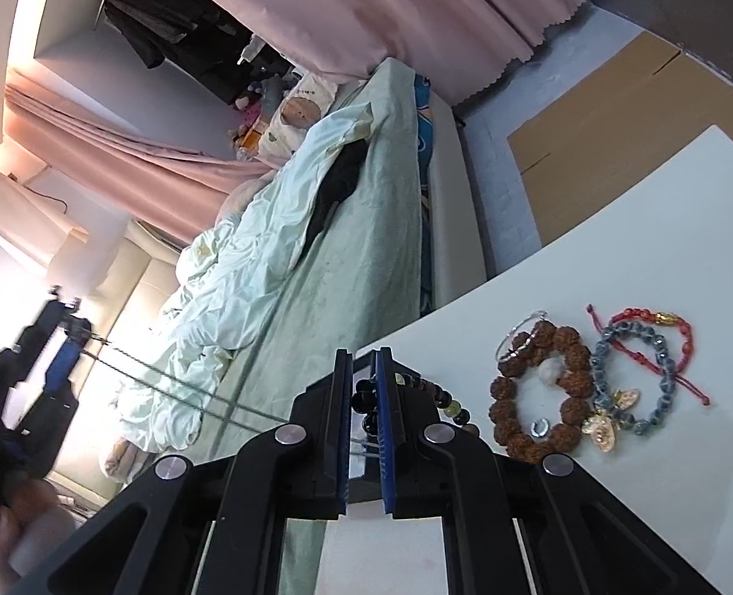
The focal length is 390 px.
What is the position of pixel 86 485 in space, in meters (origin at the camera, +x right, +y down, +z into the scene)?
(-1.516, 1.084, 1.518)

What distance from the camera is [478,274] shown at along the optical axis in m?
0.85

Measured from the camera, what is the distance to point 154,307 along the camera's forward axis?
2262 mm

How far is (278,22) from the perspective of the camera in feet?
3.93

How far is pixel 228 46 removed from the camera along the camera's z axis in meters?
1.93

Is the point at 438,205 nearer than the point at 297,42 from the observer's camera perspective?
Yes

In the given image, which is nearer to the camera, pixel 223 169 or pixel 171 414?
pixel 171 414

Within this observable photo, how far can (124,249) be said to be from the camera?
7.531 ft

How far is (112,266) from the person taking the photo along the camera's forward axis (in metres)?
2.18

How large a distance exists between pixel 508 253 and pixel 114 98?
237.1 cm

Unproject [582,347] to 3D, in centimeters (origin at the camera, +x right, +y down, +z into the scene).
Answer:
(13.9, 3.5, 22.0)

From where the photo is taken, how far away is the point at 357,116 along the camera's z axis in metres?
0.85

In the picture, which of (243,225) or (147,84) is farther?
(147,84)

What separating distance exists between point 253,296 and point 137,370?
33.65 inches

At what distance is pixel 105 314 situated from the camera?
2014 mm

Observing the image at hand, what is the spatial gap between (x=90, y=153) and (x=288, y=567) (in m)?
2.55

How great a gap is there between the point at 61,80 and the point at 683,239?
110.89 inches

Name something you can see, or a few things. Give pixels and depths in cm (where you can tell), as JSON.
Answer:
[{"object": "green cover", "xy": [359, 262], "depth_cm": 62.9}, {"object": "dark bead bracelet", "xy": [442, 399]}, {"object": "brown seed-bead bracelet", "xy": [541, 394]}, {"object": "red cord bracelet", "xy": [668, 336]}, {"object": "grey bead bracelet", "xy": [636, 382]}, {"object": "thin silver chain", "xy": [164, 392]}]
